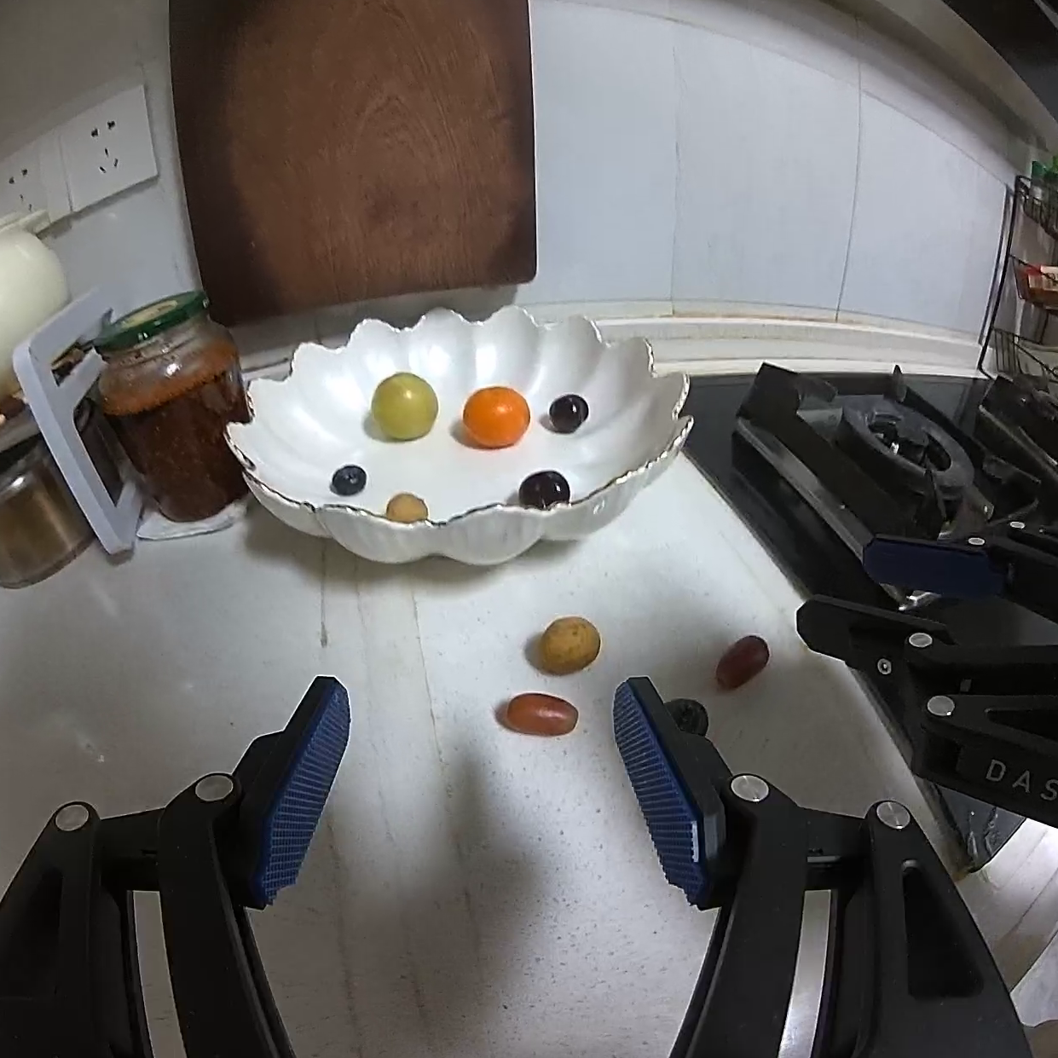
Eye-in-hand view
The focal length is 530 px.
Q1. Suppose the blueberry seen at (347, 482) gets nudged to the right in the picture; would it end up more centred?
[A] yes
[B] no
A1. [A]

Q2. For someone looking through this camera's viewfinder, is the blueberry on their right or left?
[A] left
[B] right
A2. [A]

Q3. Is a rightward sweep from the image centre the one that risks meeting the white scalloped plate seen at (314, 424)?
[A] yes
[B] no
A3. [B]

